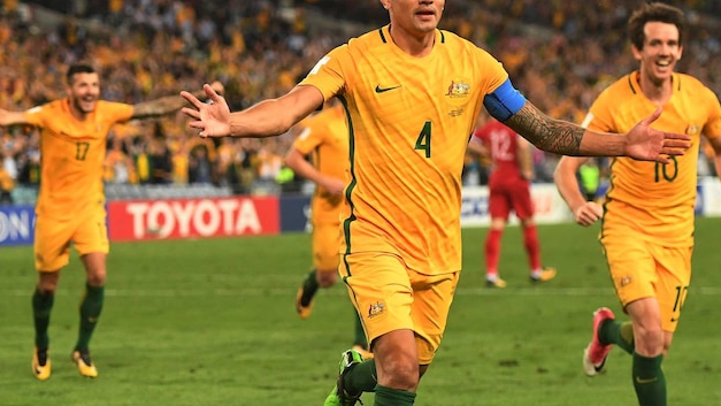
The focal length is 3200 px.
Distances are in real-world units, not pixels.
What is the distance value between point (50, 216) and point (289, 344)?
4778 mm

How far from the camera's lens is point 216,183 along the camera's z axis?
68.2 m

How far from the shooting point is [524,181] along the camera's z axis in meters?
42.5

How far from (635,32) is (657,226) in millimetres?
1111

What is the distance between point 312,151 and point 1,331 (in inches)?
149

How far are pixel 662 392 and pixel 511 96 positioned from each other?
3451 millimetres

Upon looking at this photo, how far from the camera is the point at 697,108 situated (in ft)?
59.9

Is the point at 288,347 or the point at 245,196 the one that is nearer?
the point at 288,347

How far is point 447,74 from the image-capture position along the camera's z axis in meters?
13.6

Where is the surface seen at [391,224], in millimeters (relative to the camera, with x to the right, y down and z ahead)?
(132, 93, 13554)

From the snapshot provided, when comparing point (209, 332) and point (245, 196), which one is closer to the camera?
point (209, 332)

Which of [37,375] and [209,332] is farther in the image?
[209,332]

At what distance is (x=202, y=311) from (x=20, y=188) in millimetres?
25521

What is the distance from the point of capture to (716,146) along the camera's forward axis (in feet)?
61.0

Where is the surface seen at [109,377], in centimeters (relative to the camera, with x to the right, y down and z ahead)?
(-191, 133, 2442)

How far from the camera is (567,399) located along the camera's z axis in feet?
71.7

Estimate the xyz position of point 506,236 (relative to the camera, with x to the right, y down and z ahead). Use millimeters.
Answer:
(3009, 687, 65853)

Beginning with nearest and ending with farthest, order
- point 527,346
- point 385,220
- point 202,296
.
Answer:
point 385,220
point 527,346
point 202,296

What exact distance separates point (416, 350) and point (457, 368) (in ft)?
40.1

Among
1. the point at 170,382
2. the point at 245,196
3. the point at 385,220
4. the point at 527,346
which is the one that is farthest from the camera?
the point at 245,196

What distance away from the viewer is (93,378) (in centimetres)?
2428

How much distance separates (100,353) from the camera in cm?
2791

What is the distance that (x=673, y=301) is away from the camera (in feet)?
59.5
